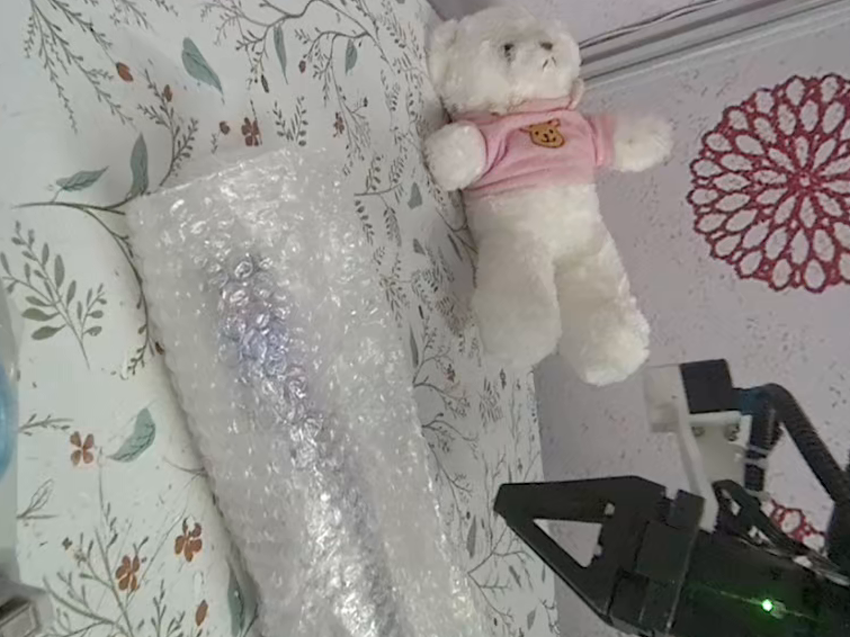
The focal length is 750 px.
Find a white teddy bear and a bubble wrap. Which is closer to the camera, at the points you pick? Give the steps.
White teddy bear: pixel (519, 147), depth ≈ 62.0 cm
Bubble wrap: pixel (271, 321), depth ≈ 32.0 cm
Depths: 32.0 < 62.0
Answer: bubble wrap
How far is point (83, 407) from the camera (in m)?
0.272
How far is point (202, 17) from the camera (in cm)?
36.8
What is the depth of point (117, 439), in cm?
28.2
